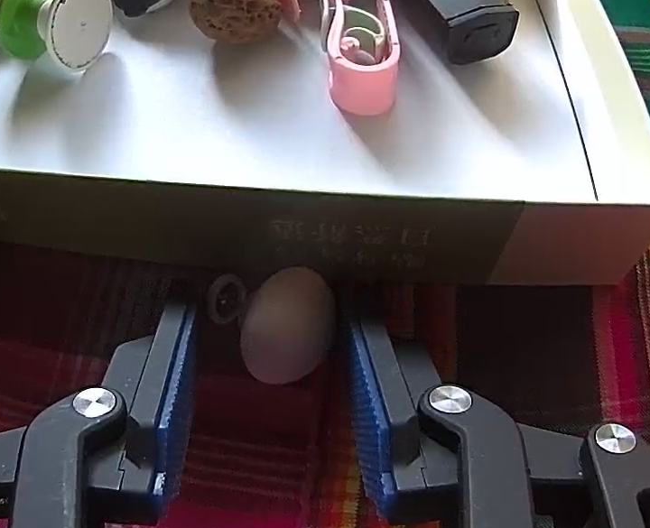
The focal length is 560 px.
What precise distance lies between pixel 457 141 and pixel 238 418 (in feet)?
0.318

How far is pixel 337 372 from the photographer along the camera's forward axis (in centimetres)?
12.8

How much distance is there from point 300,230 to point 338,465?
0.172 feet

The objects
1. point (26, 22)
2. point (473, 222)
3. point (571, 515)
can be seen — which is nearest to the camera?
point (571, 515)

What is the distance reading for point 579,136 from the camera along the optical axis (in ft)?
0.509

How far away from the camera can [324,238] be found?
0.119m

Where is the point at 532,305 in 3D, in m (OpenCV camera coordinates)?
(0.052, 0.012, 0.134)

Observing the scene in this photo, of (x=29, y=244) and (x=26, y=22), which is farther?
(x=26, y=22)

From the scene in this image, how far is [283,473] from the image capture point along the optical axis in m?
0.117

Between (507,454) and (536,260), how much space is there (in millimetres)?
59

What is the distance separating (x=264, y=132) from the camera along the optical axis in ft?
0.527

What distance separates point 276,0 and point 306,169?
62 mm

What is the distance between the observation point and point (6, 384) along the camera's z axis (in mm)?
125

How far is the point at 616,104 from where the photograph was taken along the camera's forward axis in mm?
129

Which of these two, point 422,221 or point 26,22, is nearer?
point 422,221

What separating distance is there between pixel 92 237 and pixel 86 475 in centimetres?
7.3

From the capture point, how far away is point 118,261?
5.58 inches

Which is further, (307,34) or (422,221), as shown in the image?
(307,34)

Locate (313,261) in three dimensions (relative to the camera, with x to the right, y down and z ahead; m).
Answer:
(-0.003, -0.001, 0.127)

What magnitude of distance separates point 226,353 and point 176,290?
2.3cm

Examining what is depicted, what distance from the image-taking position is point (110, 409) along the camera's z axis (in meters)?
0.079

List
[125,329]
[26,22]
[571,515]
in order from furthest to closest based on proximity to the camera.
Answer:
1. [26,22]
2. [125,329]
3. [571,515]

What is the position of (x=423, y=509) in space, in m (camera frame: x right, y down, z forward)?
(0.015, 0.037, 0.076)
